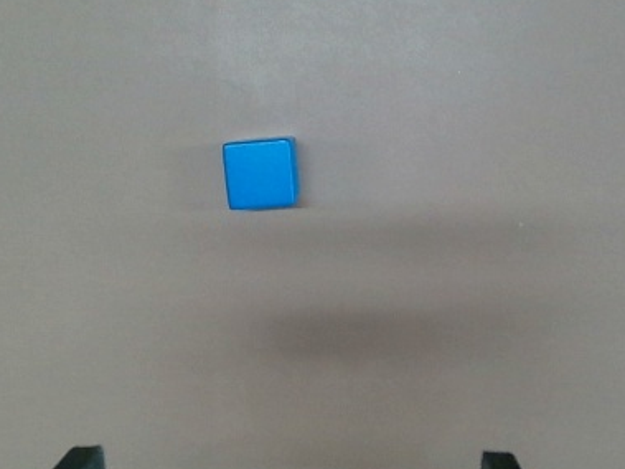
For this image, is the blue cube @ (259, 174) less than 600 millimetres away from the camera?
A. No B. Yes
B. Yes
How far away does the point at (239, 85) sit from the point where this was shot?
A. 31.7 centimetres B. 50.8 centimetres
B. 50.8 centimetres
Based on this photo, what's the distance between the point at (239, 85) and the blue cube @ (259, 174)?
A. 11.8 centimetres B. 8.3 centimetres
B. 8.3 centimetres
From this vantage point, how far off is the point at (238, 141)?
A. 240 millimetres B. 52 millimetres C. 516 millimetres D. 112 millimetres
C. 516 millimetres
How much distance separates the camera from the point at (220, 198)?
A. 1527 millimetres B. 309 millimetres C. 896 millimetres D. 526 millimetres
D. 526 millimetres
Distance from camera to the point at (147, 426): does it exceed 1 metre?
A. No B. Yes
A. No
